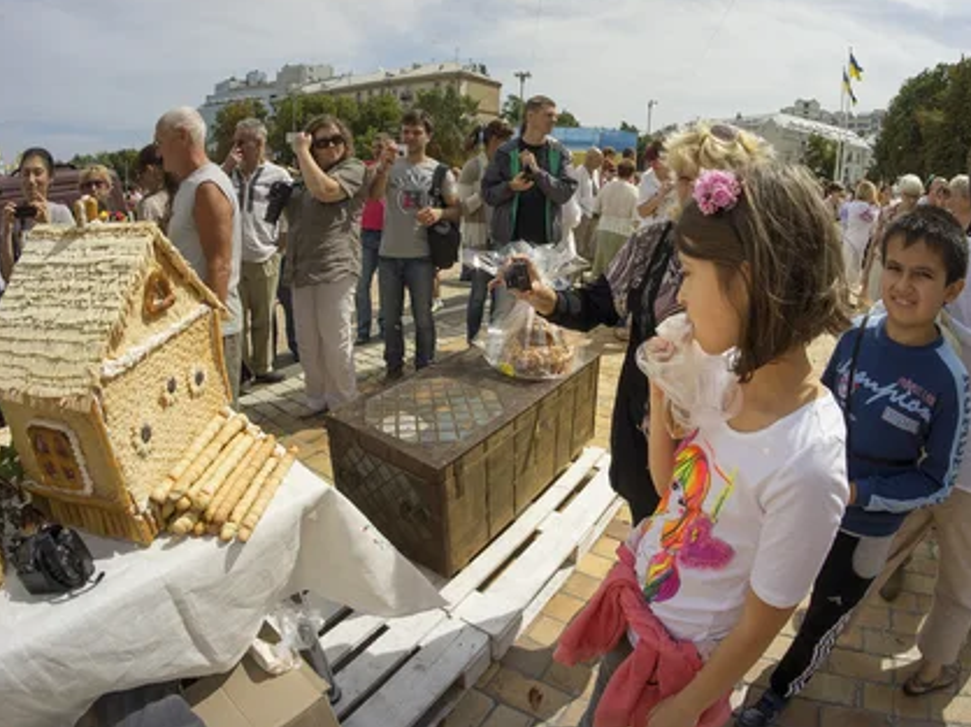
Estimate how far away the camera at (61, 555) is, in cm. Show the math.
Opposite edges: (17, 577), (87, 546)
True span ≈ 15.5 cm
Apparent span = √((87 − 17)² + (577 − 546)²) = 77 px
Focal length ≈ 610 px
Distance = focal length × true span ÷ apparent span = 610 × 15.5 ÷ 77 = 122.8 cm
